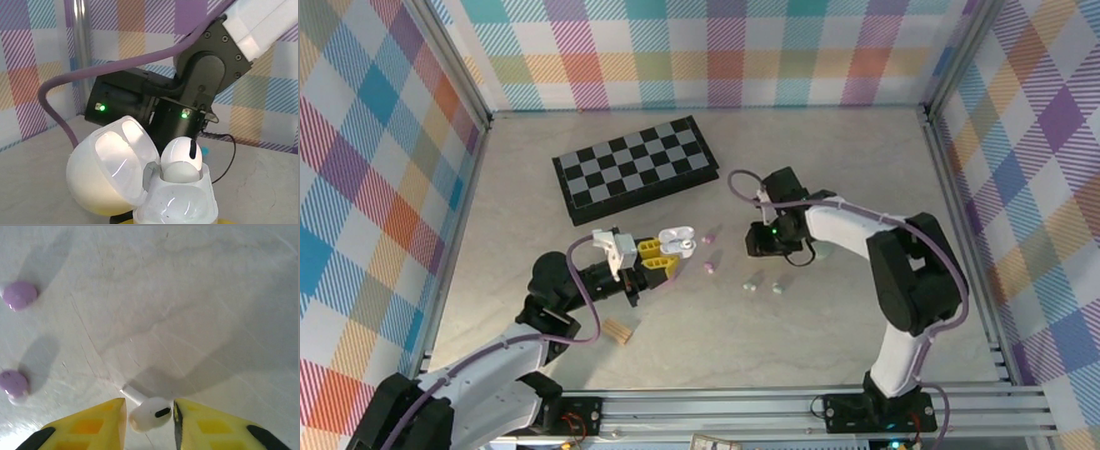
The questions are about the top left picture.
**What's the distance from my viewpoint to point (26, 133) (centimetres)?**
Roughly 76.3 centimetres from the viewpoint.

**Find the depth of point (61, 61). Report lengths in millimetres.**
The camera is 858 millimetres from point (61, 61).

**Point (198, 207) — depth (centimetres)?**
Around 6.8 centimetres.

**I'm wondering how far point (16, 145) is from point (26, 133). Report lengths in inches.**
Looks like 2.9 inches.

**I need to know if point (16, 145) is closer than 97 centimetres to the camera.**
yes

